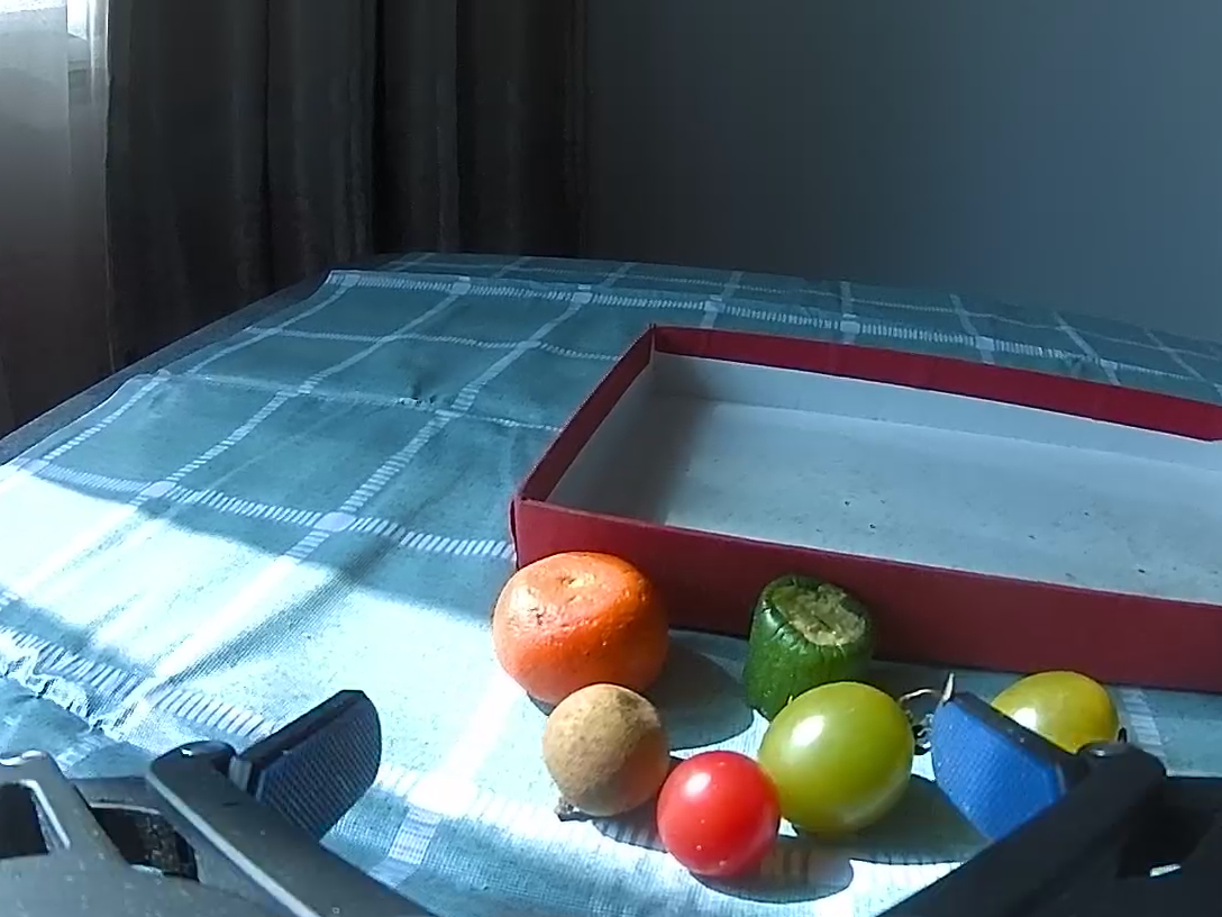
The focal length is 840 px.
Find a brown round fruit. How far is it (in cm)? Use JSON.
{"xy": [607, 752], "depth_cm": 17.2}
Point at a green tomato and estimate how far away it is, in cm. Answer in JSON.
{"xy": [837, 752], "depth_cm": 16.6}
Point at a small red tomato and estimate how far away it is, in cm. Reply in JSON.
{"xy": [719, 802], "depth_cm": 15.7}
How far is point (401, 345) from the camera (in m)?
0.46
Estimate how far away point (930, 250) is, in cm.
117.4
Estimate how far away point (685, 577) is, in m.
0.23
